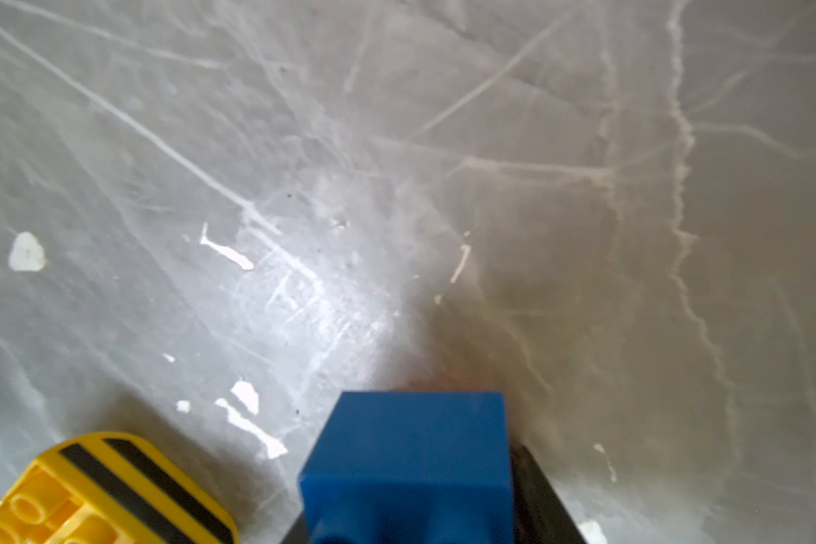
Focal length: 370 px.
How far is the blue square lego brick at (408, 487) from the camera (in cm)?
6.5
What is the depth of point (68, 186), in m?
0.090
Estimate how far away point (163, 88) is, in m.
0.079
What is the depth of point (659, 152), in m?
0.070
